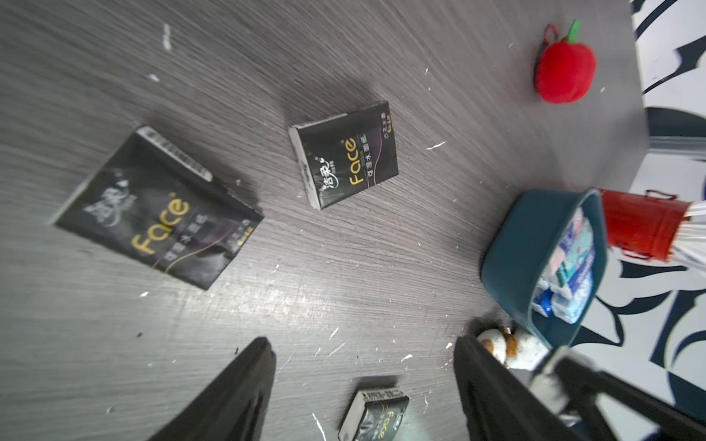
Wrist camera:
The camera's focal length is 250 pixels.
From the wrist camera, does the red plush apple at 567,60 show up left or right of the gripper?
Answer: right
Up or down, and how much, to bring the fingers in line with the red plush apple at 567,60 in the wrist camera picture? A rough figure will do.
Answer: up by 105 mm
